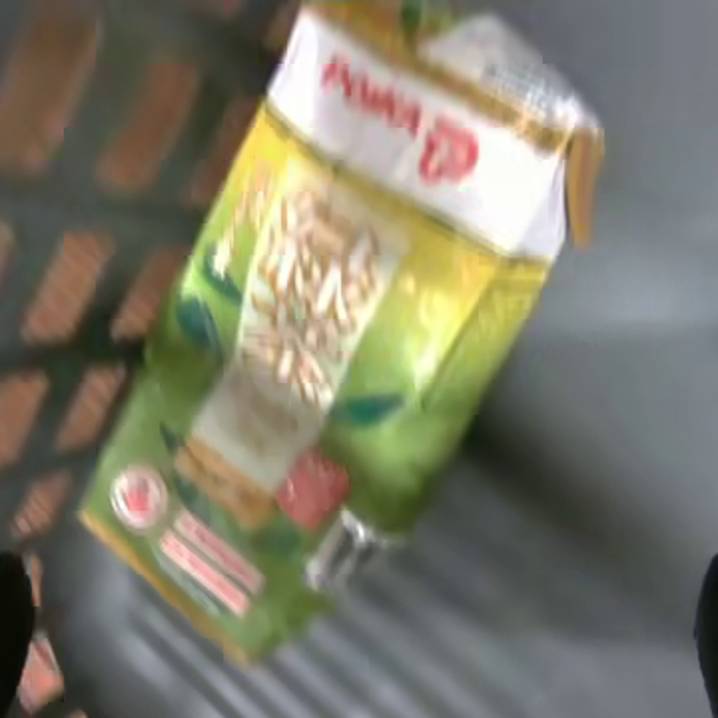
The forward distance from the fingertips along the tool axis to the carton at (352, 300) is 0.039 metres.
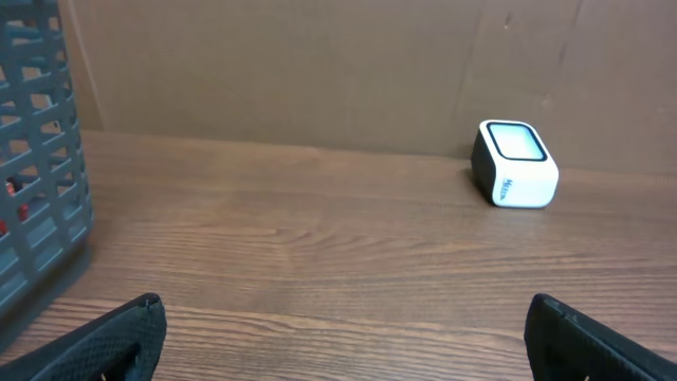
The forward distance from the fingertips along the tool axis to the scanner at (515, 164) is 0.362 metres.
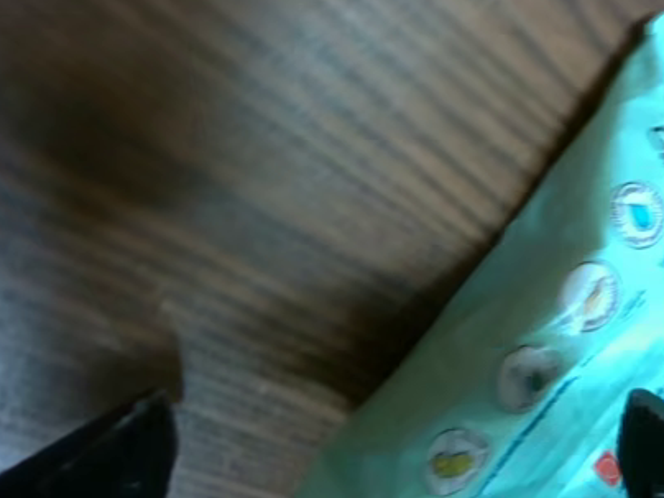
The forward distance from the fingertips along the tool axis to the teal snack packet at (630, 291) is 0.016 metres.
